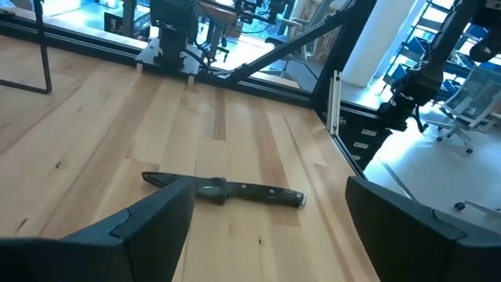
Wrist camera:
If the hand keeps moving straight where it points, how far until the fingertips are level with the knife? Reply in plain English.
The axial distance from the jaws to the knife is 161 millimetres.
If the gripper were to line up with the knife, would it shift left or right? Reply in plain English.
The side of the gripper that the knife is on is the left.
